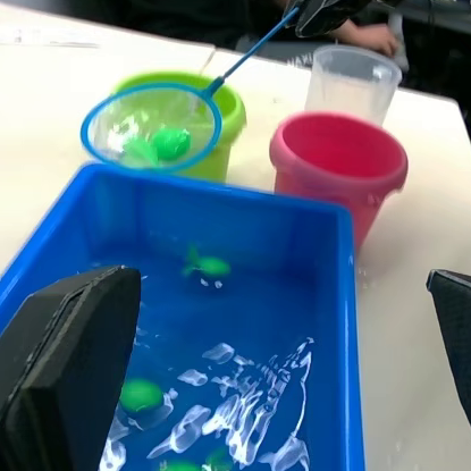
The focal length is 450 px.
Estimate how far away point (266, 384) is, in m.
0.27
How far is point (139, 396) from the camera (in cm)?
24.6
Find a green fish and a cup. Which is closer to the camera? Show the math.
Green fish: pixel (212, 267), depth ≈ 33.0 cm
Cup: pixel (369, 78), depth ≈ 43.3 cm
Depths: 33.0 < 43.3
Closer: green fish
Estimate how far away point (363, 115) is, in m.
0.43
